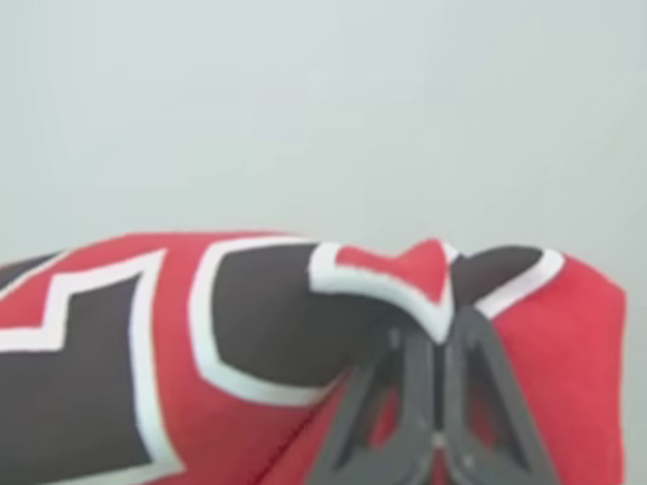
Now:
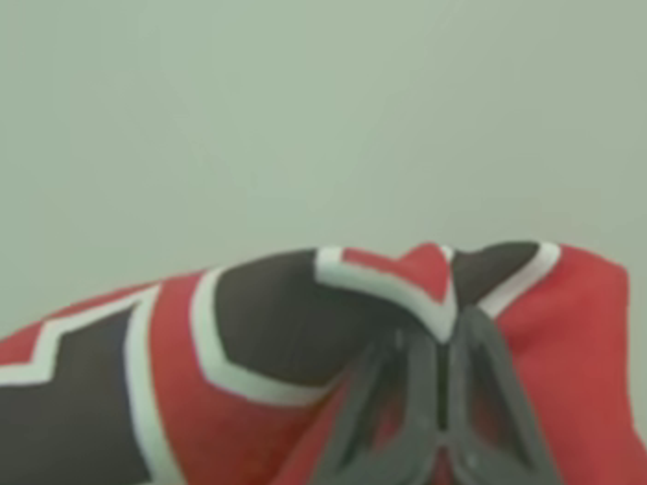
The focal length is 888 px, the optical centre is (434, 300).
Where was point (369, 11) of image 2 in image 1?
out of view
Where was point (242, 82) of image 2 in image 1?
out of view
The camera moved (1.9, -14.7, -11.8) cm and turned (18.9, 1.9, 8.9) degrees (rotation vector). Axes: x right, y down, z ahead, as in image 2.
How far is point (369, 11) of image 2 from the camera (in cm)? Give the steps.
In image 1: out of view, so can't triangulate
Estimated depth ≈ 54.4 cm
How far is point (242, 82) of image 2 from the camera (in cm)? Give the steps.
In image 1: out of view, so can't triangulate
Estimated depth ≈ 53.2 cm
